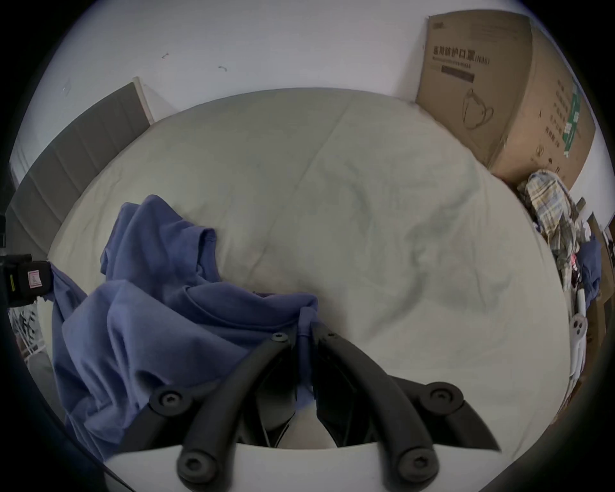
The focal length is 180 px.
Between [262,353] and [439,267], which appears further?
[439,267]

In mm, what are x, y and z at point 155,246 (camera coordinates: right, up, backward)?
(-154, 0, -142)

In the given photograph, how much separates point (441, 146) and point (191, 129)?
2.026 ft

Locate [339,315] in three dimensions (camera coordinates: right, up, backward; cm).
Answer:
(2.2, -4.7, -11.9)

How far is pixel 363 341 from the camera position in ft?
0.357

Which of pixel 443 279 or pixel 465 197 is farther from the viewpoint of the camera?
pixel 465 197

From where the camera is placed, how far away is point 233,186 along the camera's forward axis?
19.6cm

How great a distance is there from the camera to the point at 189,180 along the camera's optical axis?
213 millimetres

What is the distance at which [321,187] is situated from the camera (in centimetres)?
19.0

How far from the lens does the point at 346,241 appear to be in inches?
5.97

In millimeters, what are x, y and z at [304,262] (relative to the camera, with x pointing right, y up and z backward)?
(-3, -12, -142)

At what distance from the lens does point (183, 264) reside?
0.141m

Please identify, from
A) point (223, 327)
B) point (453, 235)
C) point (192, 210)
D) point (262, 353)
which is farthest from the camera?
point (192, 210)

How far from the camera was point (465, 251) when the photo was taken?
0.144m

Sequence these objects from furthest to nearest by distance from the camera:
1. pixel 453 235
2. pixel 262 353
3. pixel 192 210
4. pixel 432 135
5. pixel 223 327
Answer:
1. pixel 432 135
2. pixel 192 210
3. pixel 453 235
4. pixel 223 327
5. pixel 262 353

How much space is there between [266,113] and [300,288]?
43.4 cm

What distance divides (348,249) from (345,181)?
0.299ft

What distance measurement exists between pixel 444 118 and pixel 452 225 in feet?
1.891

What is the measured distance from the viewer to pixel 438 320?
11.1 cm

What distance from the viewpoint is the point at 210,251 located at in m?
0.148

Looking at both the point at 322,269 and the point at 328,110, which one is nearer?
the point at 322,269

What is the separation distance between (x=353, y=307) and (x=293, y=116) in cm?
39.9

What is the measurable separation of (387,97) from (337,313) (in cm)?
88.3
